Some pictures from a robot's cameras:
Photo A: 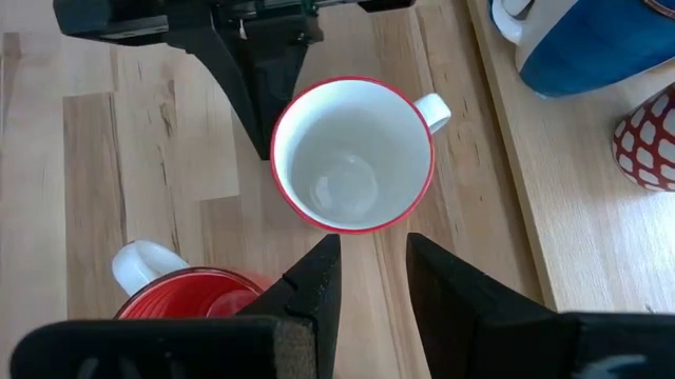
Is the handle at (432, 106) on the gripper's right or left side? right
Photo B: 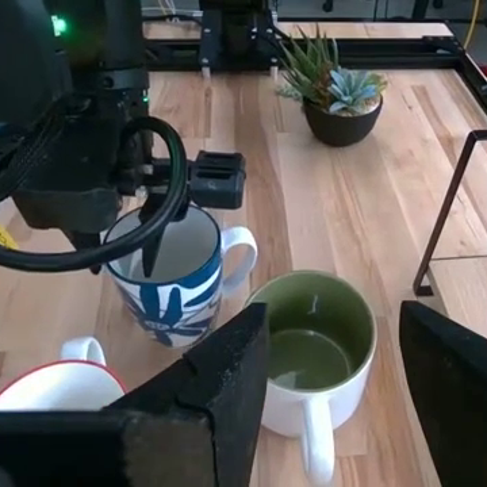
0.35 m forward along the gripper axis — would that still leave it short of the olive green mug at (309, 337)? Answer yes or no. no
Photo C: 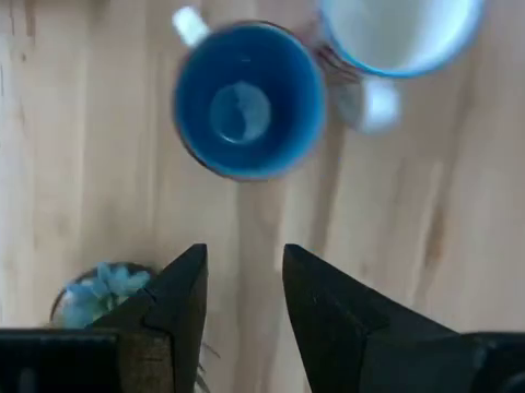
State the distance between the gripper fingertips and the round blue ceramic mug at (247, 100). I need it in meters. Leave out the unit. 0.208
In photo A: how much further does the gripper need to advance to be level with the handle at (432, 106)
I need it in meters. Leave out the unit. 0.104
